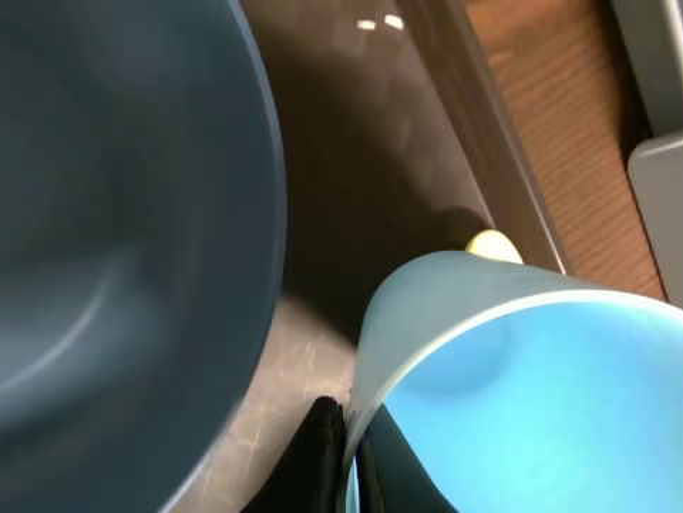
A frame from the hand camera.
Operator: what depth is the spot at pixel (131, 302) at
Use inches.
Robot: Approximately 5.7 in.
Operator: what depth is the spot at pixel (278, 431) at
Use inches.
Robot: Approximately 6.4 in.
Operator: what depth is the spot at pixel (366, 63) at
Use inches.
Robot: Approximately 6.4 in.
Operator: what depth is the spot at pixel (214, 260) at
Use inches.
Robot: Approximately 5.3 in.
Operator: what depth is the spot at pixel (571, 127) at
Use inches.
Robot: Approximately 7.5 in.
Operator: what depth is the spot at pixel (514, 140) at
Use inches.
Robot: Approximately 7.1 in.
